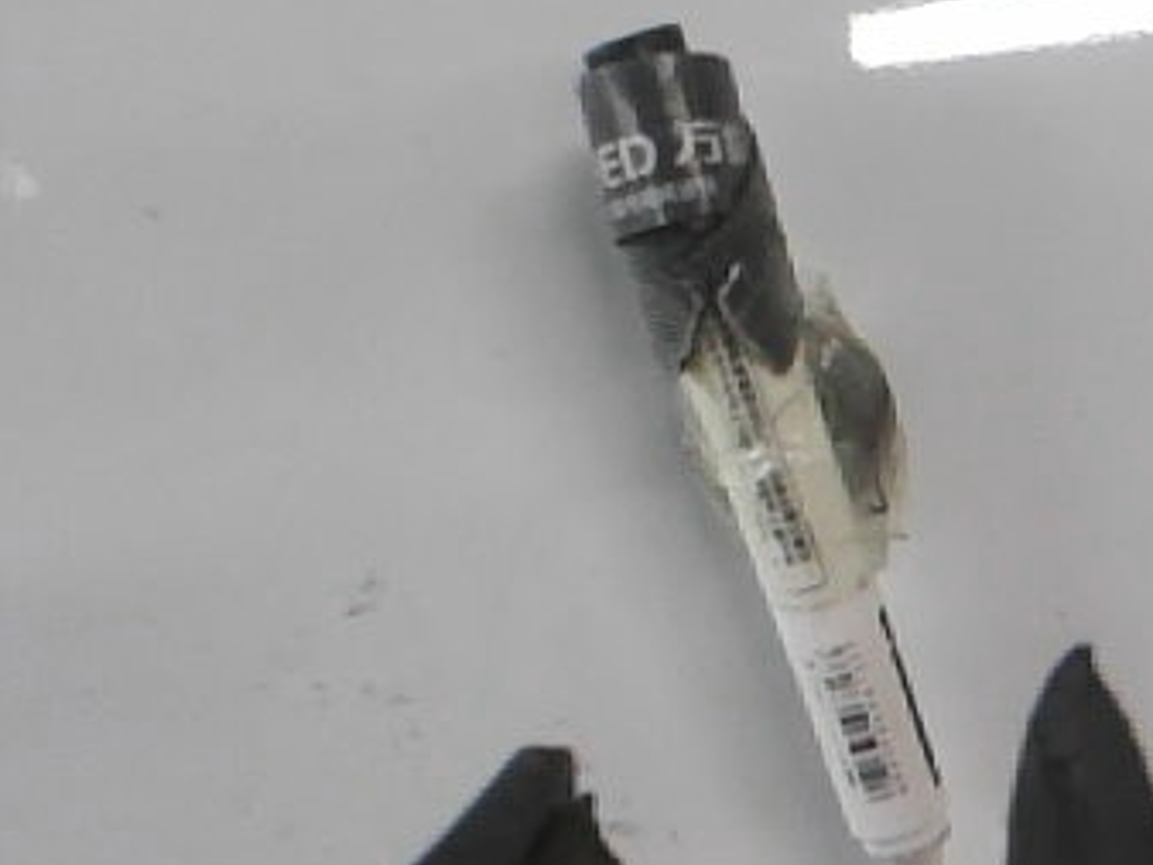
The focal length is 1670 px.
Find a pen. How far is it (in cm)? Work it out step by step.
Position in the image: (788, 405)
Edge pixels: (648, 32), (946, 840)
Size in pixels = √((946 - 648)² + (840 - 32)²) = 861 px
Actual size ≈ 11.7 cm
Depth = focal length × actual size / size in pixels = 1670 × 11.7 / 861 = 22.7 cm
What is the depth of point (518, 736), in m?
0.251
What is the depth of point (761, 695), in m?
0.250
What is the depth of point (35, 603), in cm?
24.3
